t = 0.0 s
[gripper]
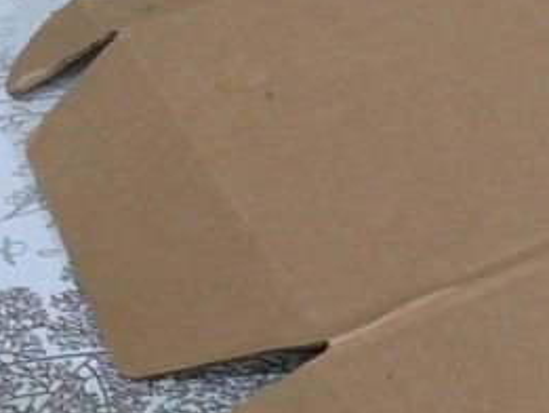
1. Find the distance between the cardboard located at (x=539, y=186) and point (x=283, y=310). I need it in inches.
3.2 inches
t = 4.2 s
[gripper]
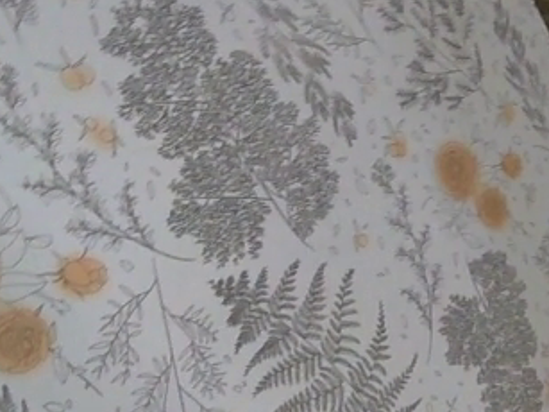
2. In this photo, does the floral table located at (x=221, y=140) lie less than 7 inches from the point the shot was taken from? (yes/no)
no
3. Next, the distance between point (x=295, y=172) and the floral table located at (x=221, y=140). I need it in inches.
1.9 inches
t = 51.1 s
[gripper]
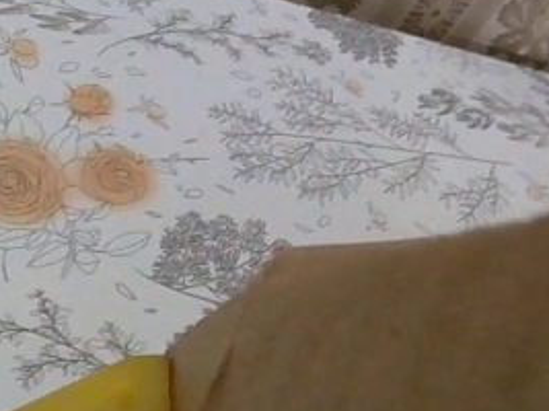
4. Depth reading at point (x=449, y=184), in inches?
16.0 inches
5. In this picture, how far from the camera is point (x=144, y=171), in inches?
12.8 inches
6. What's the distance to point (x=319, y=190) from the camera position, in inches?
14.3 inches
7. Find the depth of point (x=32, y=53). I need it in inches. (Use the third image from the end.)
12.5 inches
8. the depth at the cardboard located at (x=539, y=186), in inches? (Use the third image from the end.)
9.1 inches
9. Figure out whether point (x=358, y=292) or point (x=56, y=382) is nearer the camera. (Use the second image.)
point (x=56, y=382)
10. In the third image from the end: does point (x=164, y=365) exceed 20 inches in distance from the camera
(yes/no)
no
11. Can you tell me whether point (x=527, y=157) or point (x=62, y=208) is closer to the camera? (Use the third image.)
point (x=62, y=208)
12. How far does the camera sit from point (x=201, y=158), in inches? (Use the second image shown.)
14.6 inches
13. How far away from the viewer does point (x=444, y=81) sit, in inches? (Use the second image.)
18.2 inches
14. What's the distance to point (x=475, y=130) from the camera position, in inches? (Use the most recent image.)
17.4 inches
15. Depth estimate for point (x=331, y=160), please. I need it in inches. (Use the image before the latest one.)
16.2 inches
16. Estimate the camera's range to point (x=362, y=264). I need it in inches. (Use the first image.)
8.6 inches
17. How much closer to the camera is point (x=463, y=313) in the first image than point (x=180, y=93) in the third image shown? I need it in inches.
6.1 inches
